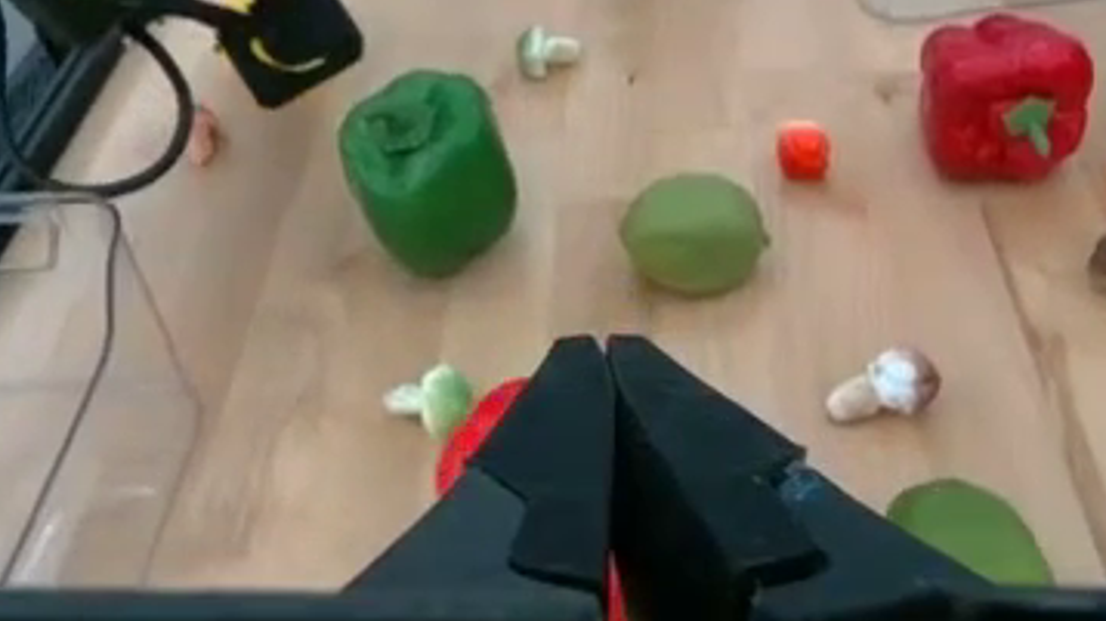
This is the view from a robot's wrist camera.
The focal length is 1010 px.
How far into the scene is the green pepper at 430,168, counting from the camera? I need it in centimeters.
I'd estimate 42.0 centimeters.
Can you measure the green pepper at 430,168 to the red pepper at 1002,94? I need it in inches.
Just about 9.6 inches.
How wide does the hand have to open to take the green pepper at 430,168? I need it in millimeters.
It measures about 68 millimeters.
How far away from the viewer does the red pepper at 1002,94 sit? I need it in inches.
The depth is 16.6 inches.
